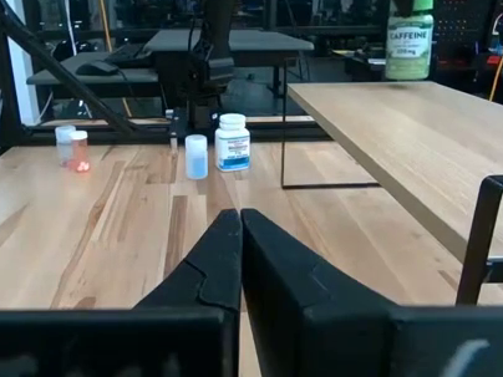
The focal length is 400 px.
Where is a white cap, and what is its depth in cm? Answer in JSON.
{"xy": [64, 131], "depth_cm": 63.4}
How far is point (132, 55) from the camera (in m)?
1.242
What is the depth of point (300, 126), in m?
0.797
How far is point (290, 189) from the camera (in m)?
0.558
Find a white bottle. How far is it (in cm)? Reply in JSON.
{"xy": [232, 136], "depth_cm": 60.4}
